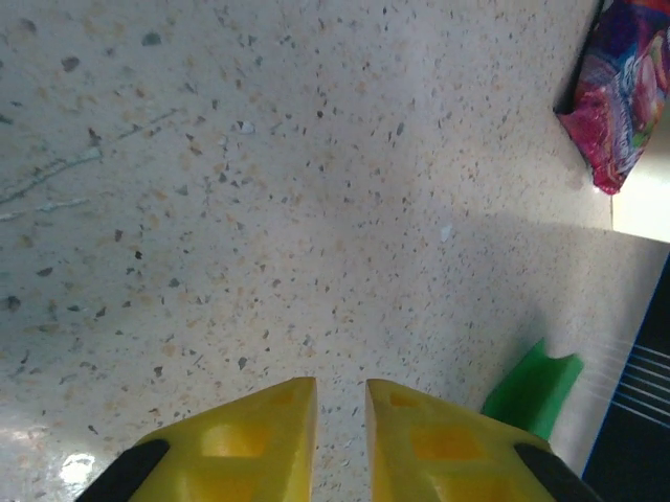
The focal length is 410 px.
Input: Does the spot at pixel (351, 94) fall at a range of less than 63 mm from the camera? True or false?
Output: False
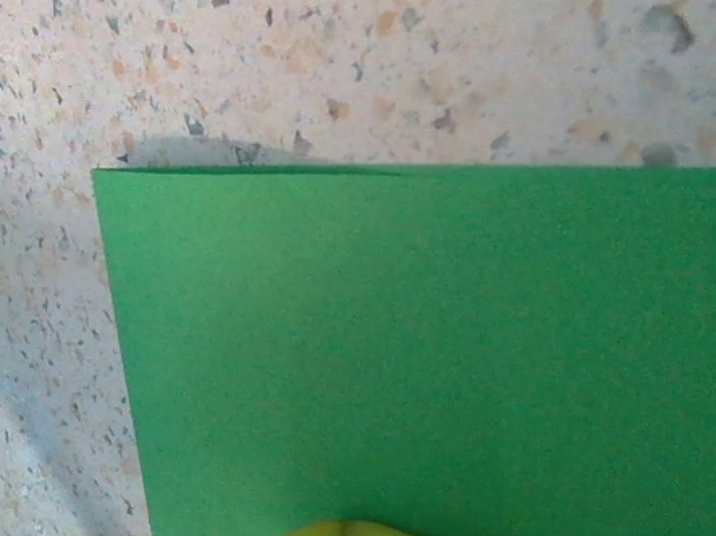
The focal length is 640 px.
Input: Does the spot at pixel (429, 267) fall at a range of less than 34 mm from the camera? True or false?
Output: False
